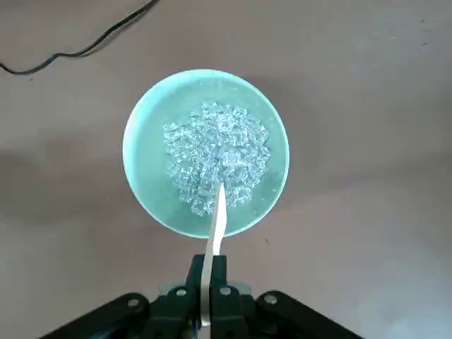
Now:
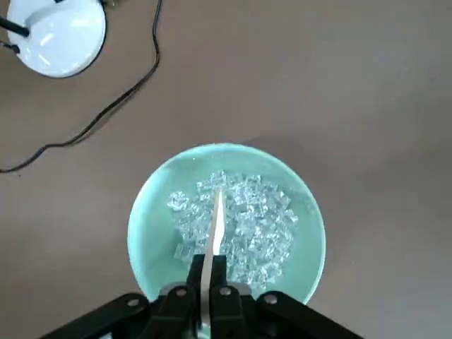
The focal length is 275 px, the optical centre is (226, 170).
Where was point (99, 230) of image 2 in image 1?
[100, 140]
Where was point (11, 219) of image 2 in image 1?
[22, 119]
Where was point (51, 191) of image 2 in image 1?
[59, 99]
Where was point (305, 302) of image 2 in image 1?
[262, 216]
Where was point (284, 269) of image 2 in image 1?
[253, 194]
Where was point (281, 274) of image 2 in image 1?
[250, 197]
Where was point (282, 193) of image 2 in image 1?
[262, 128]
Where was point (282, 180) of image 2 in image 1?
[263, 114]
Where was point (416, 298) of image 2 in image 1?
[361, 237]
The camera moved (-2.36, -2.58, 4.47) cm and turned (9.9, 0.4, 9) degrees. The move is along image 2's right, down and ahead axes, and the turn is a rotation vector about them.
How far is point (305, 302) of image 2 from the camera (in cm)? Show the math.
In image 1: (262, 216)
Lens distortion: small
Corrected for the turn = (262, 216) rotated by (-9.9, -0.4, -9) degrees = (272, 260)
Parallax in y = 260 - 302 = -42 px
Pixels from centre = 260 - 170 = 90 px
Depth = (focal length * move down - pixels from centre * move ahead) / parallax = (275 * (-2.58) - 90 * 4.47) / (-42) = (-709.5 - 402.3) / (-42) = -1111.8 / (-42) = 26.5 cm
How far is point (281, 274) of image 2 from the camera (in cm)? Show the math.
In image 1: (250, 197)
Lens distortion: small
Corrected for the turn = (250, 197) rotated by (-9.9, -0.4, -9) degrees = (257, 242)
Parallax in y = 242 - 274 = -32 px
Pixels from centre = 242 - 170 = 72 px
Depth = (focal length * move down - pixels from centre * move ahead) / parallax = (275 * (-2.58) - 72 * 4.47) / (-32) = (-709.5 - 321.84) / (-32) = -1031.34 / (-32) = 32.2 cm
